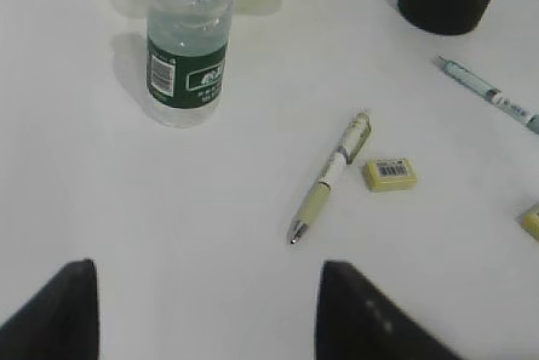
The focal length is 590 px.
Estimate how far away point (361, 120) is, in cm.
47.2
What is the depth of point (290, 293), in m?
0.380
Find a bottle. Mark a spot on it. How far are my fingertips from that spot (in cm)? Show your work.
Where the fingertips would meet: at (206, 319), depth ≈ 12.0 cm
Bottle: at (190, 1), depth ≈ 38.4 cm
Ahead = object depth - fingertip depth = 38.4 - 12.0 = 26.4 cm
Right of the fingertips ≈ -0.4 cm
Down from the fingertips ≈ -12.7 cm
Total distance = √(ahead² + right² + down²) = √(26.4² + (-0.4)² + (-12.7)²) = 29.3 cm
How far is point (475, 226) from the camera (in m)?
0.423
